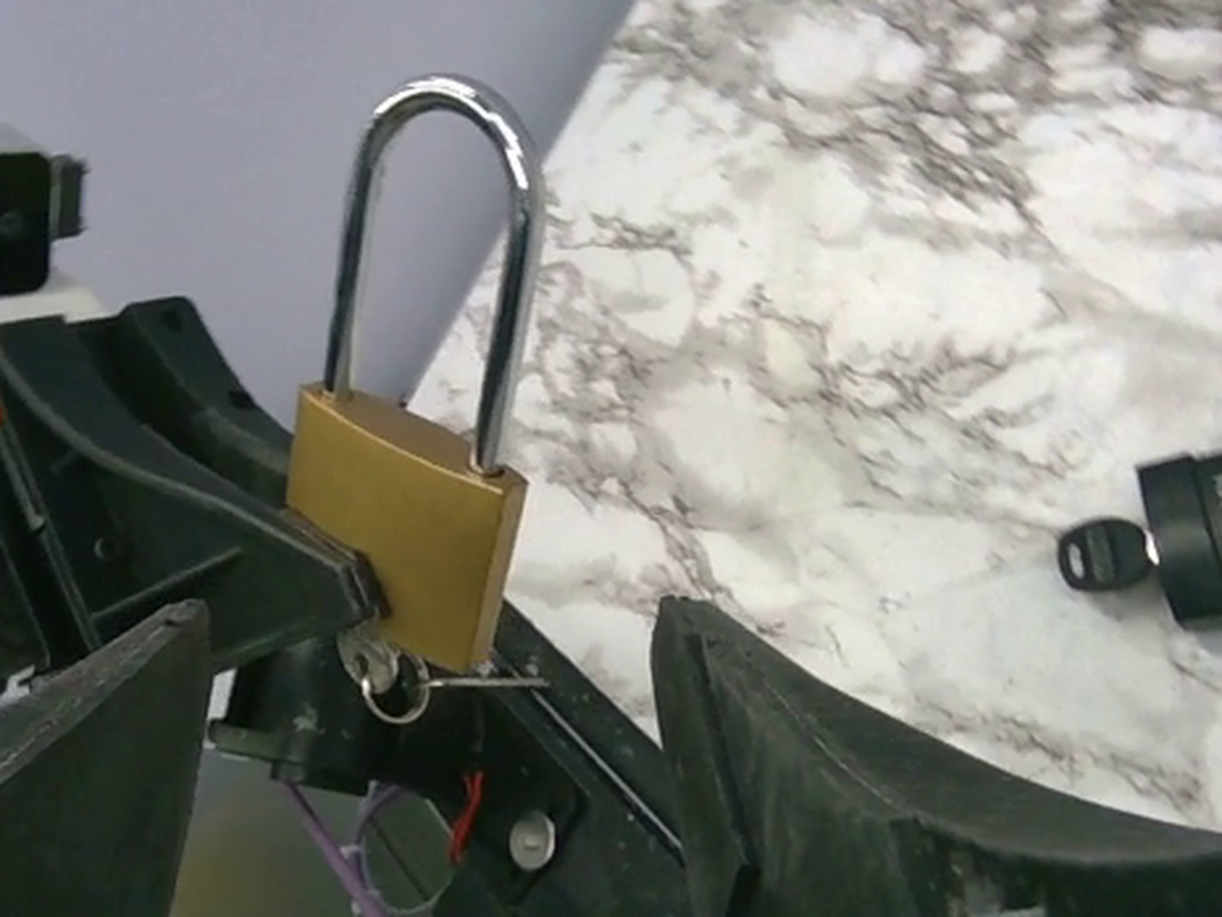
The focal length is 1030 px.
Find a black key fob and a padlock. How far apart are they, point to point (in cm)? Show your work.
Black key fob: pixel (1107, 555), depth ≈ 35.2 cm
Padlock: pixel (406, 521), depth ≈ 20.8 cm
Gap across the image ≈ 23.2 cm
Depth gap = 35.2 - 20.8 = 14.4 cm
Distance = √(gap across the image² + depth gap²) = √(23.2² + 14.4²) = 27.3 cm
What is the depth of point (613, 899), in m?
0.478
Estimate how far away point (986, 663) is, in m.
0.389
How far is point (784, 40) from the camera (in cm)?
58.8
